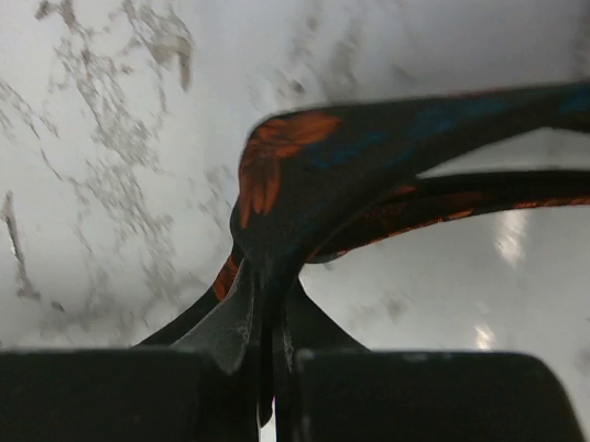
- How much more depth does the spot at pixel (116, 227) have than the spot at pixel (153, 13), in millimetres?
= 38
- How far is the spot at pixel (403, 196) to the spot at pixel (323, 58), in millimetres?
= 57
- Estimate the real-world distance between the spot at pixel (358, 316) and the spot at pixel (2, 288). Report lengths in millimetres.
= 202
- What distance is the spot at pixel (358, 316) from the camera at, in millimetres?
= 182
